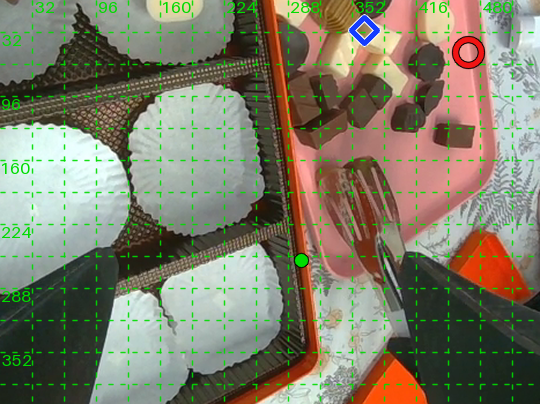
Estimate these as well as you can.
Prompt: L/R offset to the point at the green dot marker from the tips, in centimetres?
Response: right by 2.4cm

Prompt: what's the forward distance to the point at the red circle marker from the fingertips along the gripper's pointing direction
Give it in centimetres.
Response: roughly 30.5cm

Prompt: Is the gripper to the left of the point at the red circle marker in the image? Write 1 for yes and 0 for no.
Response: 1

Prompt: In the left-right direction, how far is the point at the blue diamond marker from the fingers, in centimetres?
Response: right by 7.3cm

